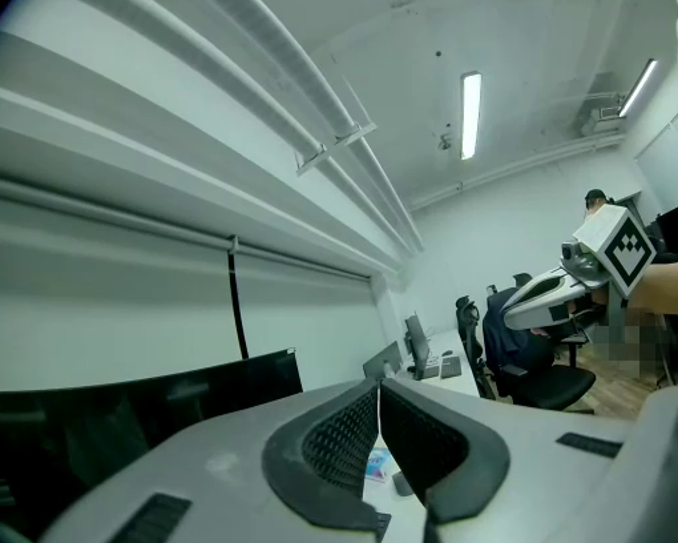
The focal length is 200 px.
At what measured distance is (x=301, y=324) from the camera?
3.951 ft

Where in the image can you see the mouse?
[403,482]

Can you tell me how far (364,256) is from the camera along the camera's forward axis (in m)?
2.085

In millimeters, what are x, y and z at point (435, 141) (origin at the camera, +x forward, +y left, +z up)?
(2403, -1316, 1899)

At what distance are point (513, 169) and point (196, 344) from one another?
4149mm

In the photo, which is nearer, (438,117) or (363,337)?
(363,337)

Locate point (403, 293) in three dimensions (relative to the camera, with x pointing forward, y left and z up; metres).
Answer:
(2.979, -0.994, -0.340)

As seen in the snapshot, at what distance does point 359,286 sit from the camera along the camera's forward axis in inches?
86.34

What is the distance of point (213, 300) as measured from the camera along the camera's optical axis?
2.637 feet

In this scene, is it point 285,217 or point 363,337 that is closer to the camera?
point 285,217

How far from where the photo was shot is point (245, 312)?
3.009ft

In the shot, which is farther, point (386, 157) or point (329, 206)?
point (386, 157)

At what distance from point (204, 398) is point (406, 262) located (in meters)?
3.231

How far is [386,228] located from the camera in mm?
1818

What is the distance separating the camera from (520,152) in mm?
2356

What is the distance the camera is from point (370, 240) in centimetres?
203.0

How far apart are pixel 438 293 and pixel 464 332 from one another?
756 mm

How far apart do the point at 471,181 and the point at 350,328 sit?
2928mm
